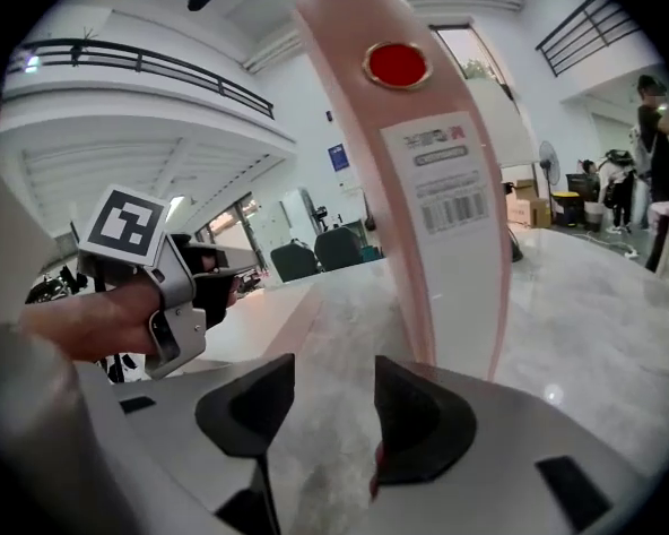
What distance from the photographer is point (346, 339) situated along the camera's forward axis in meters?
0.275

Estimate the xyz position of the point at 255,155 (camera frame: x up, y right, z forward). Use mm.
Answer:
(2229, -1558, 2878)

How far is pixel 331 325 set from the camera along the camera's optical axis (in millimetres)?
330

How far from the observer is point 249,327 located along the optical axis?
0.982 feet

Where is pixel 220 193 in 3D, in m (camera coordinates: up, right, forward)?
(1.912, -2.932, 3.758)

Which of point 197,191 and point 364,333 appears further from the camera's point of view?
point 197,191

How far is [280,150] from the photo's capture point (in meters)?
2.588

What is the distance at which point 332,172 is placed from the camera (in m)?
2.956

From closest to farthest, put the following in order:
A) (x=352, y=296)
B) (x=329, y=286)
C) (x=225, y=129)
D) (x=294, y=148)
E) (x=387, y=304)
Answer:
(x=387, y=304) < (x=352, y=296) < (x=329, y=286) < (x=225, y=129) < (x=294, y=148)

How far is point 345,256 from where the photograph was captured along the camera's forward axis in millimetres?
1549

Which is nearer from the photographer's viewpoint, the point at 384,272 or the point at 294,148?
the point at 384,272

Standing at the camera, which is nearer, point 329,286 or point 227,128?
point 329,286

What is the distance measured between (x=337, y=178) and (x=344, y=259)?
6.947 feet

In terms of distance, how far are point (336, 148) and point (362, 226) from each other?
1.539 m

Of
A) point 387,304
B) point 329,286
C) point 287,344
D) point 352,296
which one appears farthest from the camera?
point 329,286

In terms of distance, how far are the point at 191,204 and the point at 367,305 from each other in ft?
12.726

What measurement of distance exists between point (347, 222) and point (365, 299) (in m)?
2.979

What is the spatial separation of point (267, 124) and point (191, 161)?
131.4cm

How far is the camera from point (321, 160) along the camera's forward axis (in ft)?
9.594

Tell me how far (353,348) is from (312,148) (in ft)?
11.800

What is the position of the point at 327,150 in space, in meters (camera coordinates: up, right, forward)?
(2.174, -0.140, 2.836)

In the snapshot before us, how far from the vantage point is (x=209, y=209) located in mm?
4088

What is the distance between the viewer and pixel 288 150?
8.860 feet
